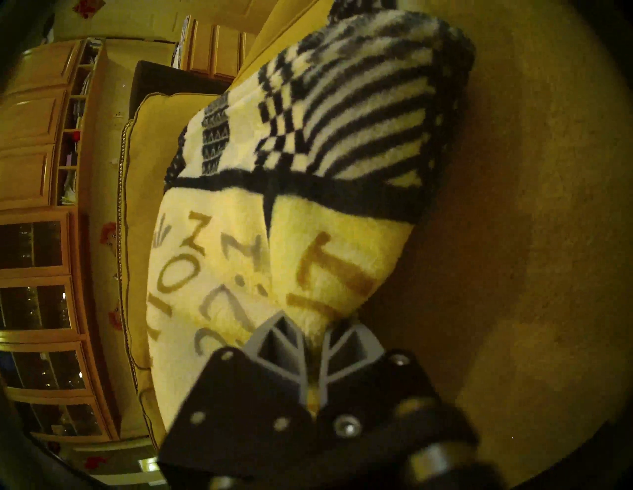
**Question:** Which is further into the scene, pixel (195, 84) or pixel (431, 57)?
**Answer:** pixel (195, 84)

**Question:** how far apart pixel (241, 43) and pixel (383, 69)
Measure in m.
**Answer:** roughly 2.176 m

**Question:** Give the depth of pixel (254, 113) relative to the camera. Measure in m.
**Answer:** roughly 0.128 m

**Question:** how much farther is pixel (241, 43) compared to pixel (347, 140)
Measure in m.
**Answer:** roughly 1.520 m

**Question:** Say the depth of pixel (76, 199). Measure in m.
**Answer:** roughly 1.318 m

